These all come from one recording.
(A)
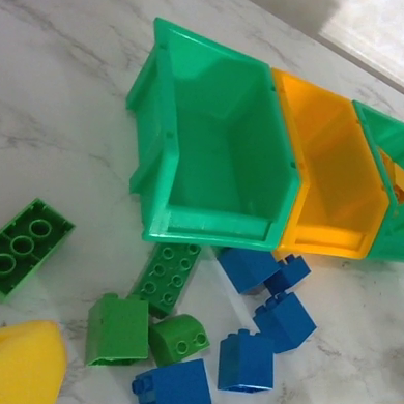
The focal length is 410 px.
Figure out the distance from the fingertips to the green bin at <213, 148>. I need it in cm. 33.7 cm.
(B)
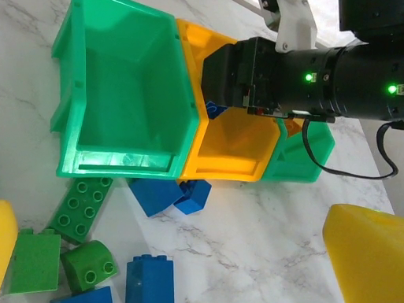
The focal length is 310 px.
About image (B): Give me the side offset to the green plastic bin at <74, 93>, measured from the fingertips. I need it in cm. 7.4 cm to the left.
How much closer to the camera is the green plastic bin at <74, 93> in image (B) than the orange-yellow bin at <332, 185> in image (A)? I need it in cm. 23.2 cm.
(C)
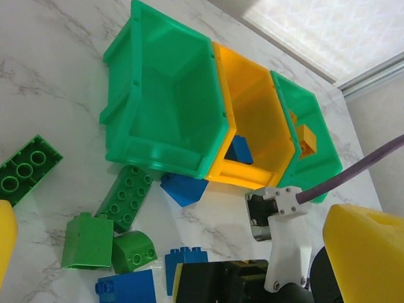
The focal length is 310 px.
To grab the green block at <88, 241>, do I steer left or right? Left.
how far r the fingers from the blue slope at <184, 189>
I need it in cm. 25.0 cm.
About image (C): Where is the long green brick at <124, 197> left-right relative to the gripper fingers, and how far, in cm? 4.4 cm to the left.
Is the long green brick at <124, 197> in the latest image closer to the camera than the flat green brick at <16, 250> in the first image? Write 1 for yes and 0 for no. 0
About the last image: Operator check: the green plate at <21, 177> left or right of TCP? Left.
